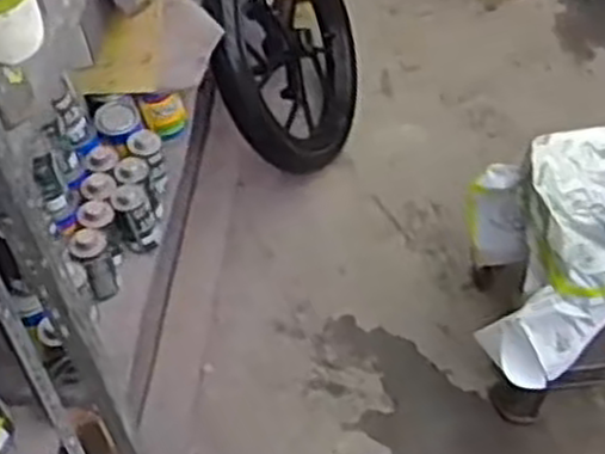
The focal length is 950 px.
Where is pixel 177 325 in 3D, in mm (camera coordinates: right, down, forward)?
(-244, 192, 1840)

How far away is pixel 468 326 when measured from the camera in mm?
1845

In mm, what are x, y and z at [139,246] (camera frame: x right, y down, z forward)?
(-251, 30, 1452)

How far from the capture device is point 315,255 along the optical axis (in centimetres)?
195.8

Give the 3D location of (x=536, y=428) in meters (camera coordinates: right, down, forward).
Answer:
(0.423, 0.363, 1.706)

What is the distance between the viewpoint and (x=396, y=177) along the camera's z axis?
2034mm

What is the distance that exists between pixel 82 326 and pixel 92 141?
15.92 inches

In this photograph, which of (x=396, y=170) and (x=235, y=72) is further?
(x=396, y=170)

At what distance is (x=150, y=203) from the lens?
1.457 m

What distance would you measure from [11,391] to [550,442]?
3.180ft

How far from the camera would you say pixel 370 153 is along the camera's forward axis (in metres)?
2.062

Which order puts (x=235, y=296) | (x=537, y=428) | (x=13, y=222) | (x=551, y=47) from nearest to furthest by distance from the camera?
(x=13, y=222) → (x=537, y=428) → (x=235, y=296) → (x=551, y=47)

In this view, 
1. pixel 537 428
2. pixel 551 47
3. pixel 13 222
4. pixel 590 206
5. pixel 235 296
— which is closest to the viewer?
pixel 13 222

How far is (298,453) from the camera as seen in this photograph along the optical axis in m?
1.705

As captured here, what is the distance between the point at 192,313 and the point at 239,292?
107 mm

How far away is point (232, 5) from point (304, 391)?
732 millimetres

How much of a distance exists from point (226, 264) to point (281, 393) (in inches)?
11.78

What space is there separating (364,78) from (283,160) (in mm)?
563

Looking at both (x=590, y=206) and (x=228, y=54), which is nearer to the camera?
(x=590, y=206)

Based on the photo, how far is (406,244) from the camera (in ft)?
6.437

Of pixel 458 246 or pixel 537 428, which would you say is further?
pixel 458 246

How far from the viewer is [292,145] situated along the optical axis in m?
1.871

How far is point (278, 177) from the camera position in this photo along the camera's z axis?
2.031 metres
